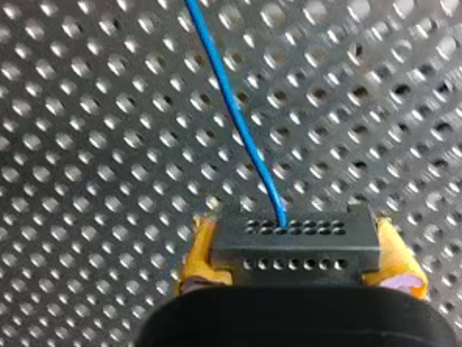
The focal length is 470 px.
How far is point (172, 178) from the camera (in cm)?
26.3
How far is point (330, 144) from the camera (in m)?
0.243
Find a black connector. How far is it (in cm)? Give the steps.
Pixel: (294, 235)
Opposite edges: (211, 244), (378, 246)
Span in pixels = √((378 - 211)² + (246 - 244)²) = 167 px
Physical span ≈ 4.0 cm
Distance from the camera = focal length × physical span / span in pixels = 470 × 4.0 / 167 = 11.3 cm
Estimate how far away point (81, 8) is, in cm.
22.9
